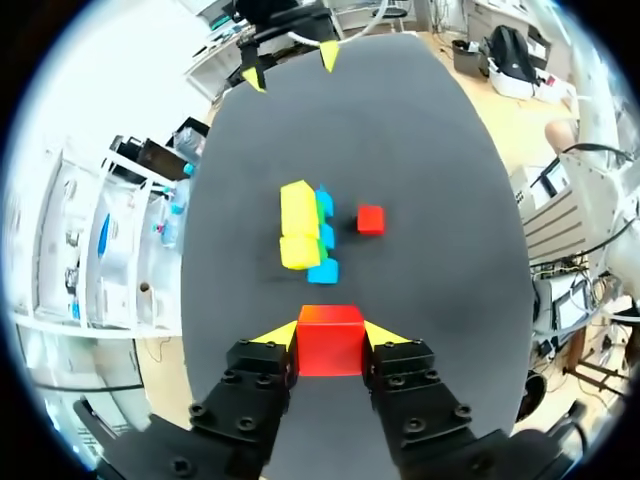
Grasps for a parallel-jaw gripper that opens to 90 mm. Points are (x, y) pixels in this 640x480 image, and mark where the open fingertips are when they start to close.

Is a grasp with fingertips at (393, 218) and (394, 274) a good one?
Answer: No

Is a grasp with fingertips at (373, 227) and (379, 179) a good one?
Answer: No

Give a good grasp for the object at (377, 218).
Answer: [[354, 224], [392, 224]]

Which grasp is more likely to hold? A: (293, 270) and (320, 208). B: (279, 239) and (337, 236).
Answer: B

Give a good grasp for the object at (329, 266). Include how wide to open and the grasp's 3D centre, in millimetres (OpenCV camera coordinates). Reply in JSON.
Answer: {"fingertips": [[277, 243], [339, 234]], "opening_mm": 82, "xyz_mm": [-27, -6, 250]}

